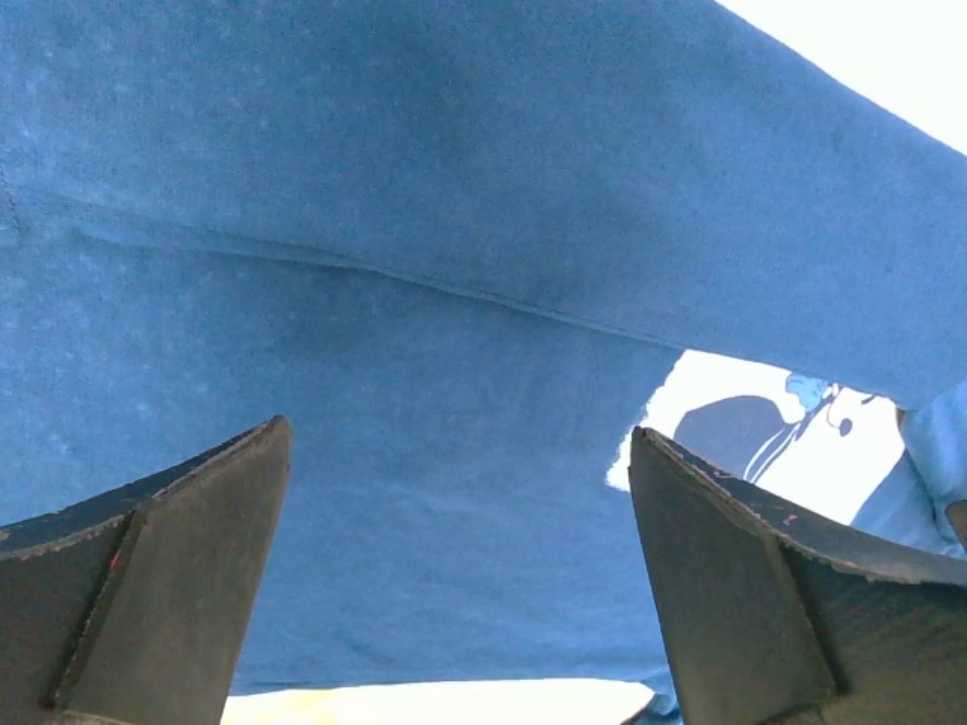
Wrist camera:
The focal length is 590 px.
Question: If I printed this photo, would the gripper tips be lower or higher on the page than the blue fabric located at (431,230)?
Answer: The gripper tips are lower in the photo.

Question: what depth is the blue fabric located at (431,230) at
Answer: I'd say 188 millimeters.

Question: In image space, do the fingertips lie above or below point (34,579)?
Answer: In the frame, the fingertips are above point (34,579).

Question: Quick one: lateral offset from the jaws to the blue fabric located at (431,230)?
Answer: 11 millimeters left or so.

